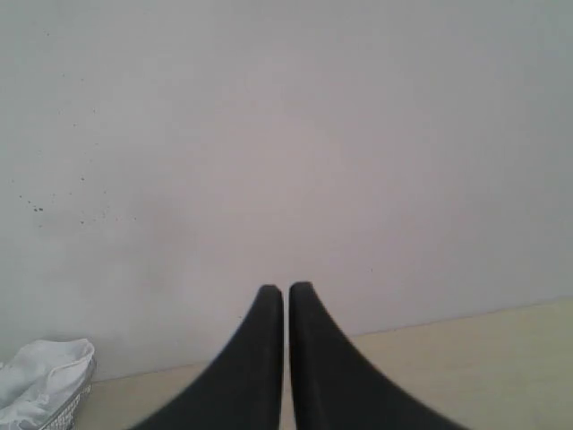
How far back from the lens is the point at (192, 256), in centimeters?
68.4
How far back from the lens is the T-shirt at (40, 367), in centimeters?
72.5
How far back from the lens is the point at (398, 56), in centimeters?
56.4
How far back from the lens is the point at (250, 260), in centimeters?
67.2
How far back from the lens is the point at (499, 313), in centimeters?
63.7
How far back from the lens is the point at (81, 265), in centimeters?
71.5
